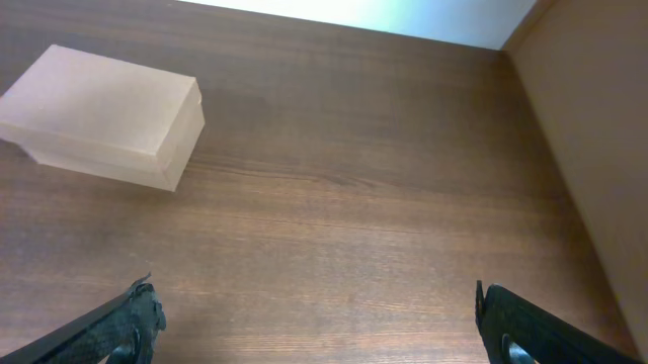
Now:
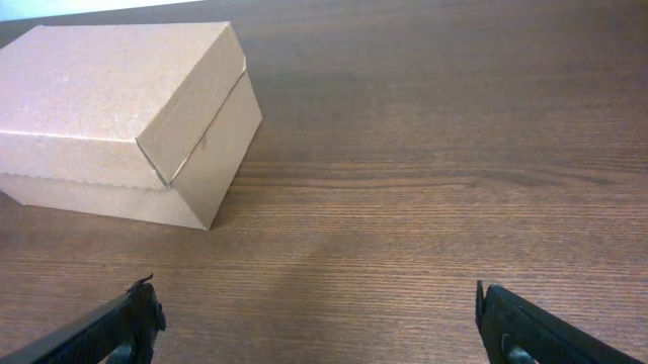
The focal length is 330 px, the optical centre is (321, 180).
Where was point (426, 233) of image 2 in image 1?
[288, 203]
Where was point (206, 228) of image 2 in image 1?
[173, 190]
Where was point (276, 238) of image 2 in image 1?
[213, 199]
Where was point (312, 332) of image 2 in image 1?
[229, 244]
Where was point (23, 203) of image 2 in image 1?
[39, 163]
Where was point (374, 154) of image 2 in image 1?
[269, 157]
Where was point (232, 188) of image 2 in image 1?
[186, 168]
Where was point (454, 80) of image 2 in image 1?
[322, 115]
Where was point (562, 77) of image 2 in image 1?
[377, 124]
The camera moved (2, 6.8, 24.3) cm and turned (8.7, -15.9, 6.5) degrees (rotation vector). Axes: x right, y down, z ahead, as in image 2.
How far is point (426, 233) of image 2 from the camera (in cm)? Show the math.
In image 1: (288, 203)
Lens distortion: small
Corrected for the turn = (288, 203) rotated by (-8.7, 15.9, -6.5) degrees = (386, 254)
Disparity in x = 386 - 426 = -40 px
Pixels from centre = 386 - 321 = 65 px
Depth = (focal length × move right - pixels from centre × move ahead) / disparity = (330 × 2 - 65 × 24.3) / (-40) = (660 - 1579.5) / (-40) = -919.5 / (-40) = 23.0 cm
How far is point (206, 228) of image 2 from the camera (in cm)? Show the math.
In image 1: (173, 190)
Lens distortion: small
Corrected for the turn = (173, 190) rotated by (-8.7, 15.9, -6.5) degrees = (276, 249)
Disparity in x = 276 - 206 = 70 px
Pixels from centre = 276 - 321 = -45 px
Depth = (focal length × move right - pixels from centre × move ahead) / disparity = (330 × 2 - (-45) × 24.3) / 70 = (660 - (-1093.5)) / 70 = 1753.5 / 70 = 25.1 cm
